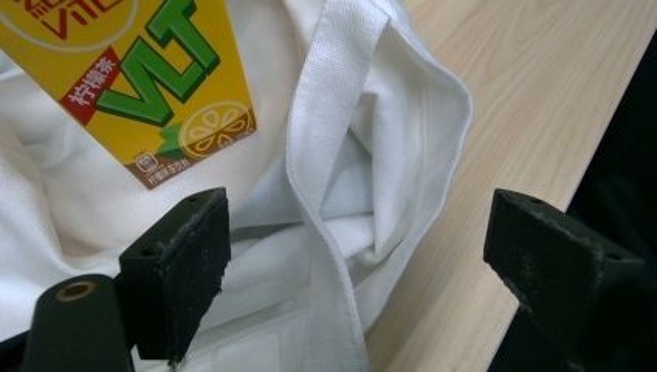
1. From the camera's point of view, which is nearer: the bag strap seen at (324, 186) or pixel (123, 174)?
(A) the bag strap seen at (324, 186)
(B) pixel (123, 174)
(A)
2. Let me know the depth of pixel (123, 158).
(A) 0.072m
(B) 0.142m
(B)
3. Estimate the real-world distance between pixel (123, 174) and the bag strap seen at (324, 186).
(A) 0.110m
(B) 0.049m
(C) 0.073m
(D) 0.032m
(A)
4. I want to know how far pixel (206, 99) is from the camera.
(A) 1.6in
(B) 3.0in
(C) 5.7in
(C)
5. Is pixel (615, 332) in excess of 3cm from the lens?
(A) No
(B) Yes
(B)
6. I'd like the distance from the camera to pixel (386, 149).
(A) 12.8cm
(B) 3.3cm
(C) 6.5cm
(A)
